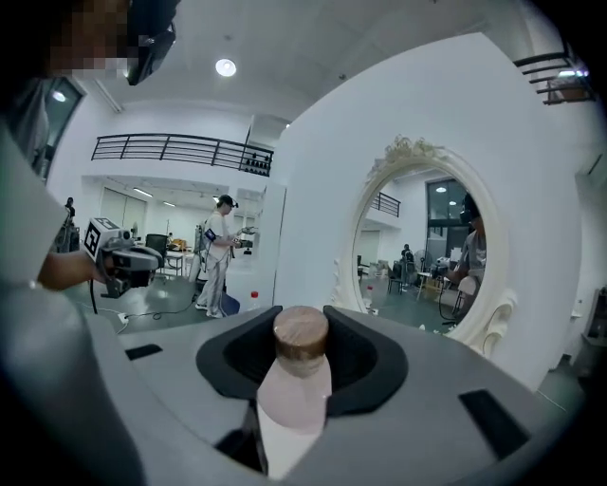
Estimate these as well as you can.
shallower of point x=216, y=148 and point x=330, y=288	Point x=330, y=288
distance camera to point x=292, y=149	1.78 m
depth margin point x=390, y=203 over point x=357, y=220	4.42 m
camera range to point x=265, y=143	4.50 m
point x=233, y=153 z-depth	3.38 m
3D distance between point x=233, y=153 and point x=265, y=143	1.63 m
